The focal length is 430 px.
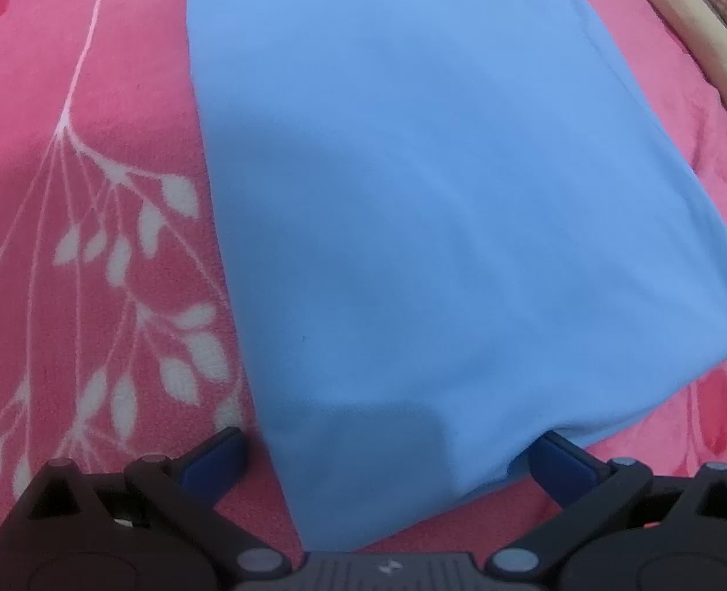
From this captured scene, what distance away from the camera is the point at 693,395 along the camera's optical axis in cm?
16.7

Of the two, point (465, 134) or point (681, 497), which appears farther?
point (465, 134)

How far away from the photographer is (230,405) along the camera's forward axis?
0.139 m

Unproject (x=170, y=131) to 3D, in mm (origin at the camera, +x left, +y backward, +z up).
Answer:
(82, -160, 70)

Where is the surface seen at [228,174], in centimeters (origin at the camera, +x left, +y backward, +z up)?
(5.1, -15.2, 4.6)

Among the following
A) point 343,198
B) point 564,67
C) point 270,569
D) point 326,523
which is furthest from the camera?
point 564,67

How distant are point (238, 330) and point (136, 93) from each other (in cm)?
12.5

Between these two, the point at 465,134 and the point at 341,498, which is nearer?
the point at 341,498

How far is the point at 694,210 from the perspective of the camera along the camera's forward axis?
169 millimetres

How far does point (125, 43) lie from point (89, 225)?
0.105 meters

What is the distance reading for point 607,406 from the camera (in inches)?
5.61

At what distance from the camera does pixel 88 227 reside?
146 mm

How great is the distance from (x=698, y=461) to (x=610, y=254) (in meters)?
0.124

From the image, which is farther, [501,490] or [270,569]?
[501,490]

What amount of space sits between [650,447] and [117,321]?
0.232m

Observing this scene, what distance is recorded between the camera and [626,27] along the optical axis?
0.237 meters

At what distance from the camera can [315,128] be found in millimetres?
159

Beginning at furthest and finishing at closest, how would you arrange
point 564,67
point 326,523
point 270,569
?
point 564,67
point 326,523
point 270,569

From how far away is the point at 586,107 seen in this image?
177 millimetres

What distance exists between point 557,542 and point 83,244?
179mm

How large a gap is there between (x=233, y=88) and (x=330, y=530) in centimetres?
17.4

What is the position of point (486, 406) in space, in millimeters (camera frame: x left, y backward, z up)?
(-42, -140, -38)

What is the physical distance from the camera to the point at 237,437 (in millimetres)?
128
